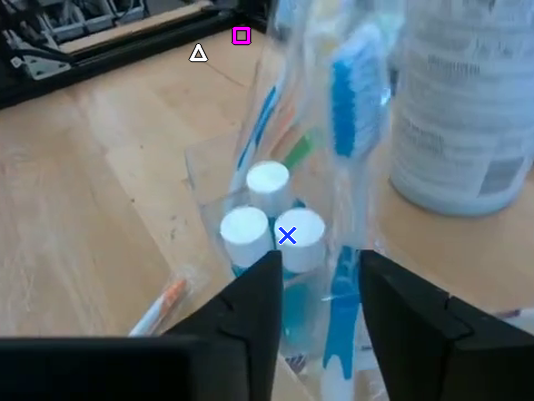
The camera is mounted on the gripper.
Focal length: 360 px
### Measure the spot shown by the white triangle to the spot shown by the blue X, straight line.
48.1 centimetres

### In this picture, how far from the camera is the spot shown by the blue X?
15.7 centimetres

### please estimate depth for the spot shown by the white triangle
55.8 centimetres

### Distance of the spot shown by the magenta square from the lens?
59.1 centimetres

